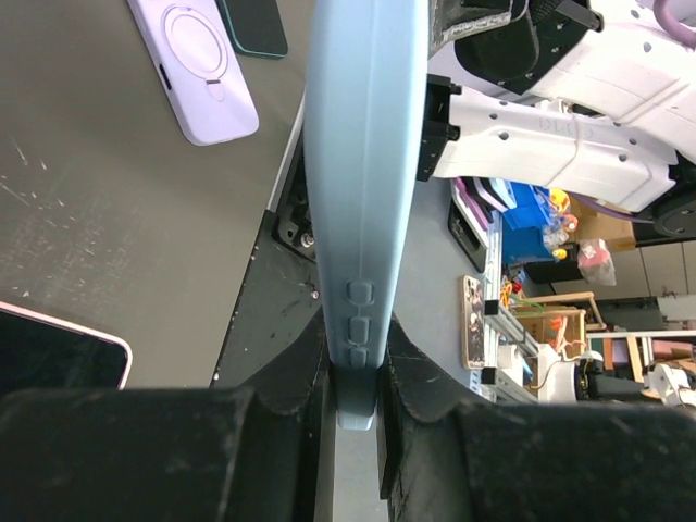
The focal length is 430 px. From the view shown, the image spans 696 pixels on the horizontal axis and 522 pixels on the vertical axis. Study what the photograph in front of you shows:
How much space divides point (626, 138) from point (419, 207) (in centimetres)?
30.4

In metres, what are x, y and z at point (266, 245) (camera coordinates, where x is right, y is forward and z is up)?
(-0.077, 0.379, 0.015)

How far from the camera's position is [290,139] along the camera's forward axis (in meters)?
0.42

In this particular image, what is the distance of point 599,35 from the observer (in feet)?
0.81

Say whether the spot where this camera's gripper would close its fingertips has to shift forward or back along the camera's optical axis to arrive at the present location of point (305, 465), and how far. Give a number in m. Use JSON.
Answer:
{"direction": "back", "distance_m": 0.091}

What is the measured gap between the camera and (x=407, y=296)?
56.2 centimetres

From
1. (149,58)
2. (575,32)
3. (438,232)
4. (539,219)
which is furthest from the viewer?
(539,219)

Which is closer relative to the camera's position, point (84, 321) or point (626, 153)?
point (84, 321)

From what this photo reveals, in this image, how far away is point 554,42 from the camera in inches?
9.60

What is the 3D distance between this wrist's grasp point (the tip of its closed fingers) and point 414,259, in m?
0.45

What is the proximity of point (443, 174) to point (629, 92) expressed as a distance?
0.14m

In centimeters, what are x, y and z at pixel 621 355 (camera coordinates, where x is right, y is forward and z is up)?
(206.8, 324.8, -72.1)

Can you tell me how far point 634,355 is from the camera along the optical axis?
313.5cm

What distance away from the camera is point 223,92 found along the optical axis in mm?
348

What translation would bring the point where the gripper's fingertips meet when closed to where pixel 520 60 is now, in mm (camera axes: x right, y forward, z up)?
(95, 93, 135)

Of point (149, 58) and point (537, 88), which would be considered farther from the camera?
point (149, 58)

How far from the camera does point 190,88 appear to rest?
0.32 metres

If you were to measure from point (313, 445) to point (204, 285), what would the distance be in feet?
0.92

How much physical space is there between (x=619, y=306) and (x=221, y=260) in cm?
483.3

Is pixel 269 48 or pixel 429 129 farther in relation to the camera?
pixel 269 48

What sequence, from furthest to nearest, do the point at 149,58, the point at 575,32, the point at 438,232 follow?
the point at 438,232 → the point at 149,58 → the point at 575,32

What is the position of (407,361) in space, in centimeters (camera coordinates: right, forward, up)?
(1.2, 9.3, -2.2)

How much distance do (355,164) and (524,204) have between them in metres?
0.91

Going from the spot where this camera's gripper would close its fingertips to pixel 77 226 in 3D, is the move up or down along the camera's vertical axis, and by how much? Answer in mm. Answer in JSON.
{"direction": "up", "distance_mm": 41}

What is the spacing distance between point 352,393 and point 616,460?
0.08m

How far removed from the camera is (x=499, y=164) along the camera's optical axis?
14.18 inches

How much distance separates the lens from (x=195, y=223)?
12.75 inches
